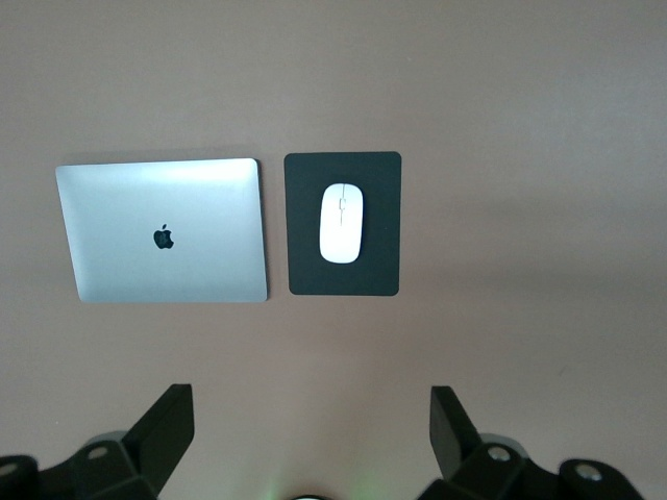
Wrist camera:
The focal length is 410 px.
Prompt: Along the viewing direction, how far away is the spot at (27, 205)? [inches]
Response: 24.1

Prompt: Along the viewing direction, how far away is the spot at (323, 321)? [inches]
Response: 24.5

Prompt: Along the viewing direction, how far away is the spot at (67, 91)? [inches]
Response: 22.4

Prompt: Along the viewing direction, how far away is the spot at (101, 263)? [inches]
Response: 24.5

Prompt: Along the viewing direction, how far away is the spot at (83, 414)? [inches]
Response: 27.3

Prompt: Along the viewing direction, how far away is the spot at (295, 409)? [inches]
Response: 26.0

